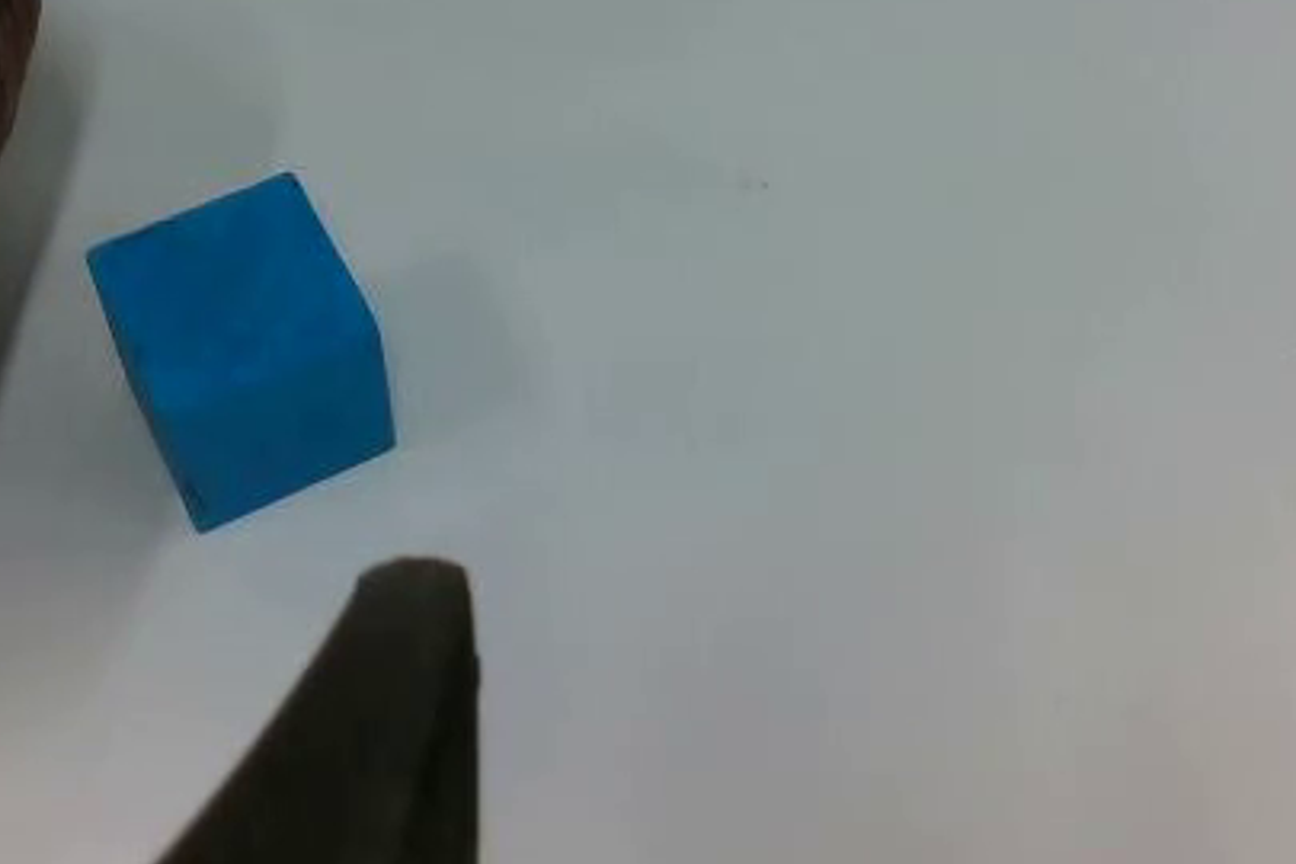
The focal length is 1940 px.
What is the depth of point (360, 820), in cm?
8.5
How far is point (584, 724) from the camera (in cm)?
40.5
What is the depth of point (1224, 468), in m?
0.443
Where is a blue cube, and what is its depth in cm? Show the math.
Location: (238, 347)
Edges: (190, 210), (312, 485)
Span in the image = √((312 − 190)² + (485 − 210)²) = 301 px
Real span ≈ 6.8 cm
Distance = focal length × real span / span in the image = 1940 × 6.8 / 301 = 43.8 cm
